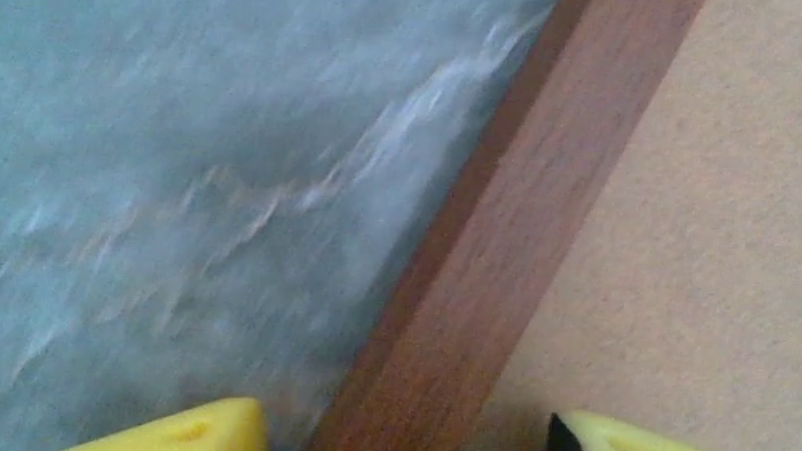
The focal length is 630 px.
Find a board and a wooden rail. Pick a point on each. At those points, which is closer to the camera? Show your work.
Board: at (762, 146), depth: about 10.8 cm
Wooden rail: at (538, 180), depth: about 8.4 cm
Depths: 8.4 < 10.8
Answer: wooden rail
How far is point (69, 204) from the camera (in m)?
0.086
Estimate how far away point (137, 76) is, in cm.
8.7
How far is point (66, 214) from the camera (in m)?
0.086
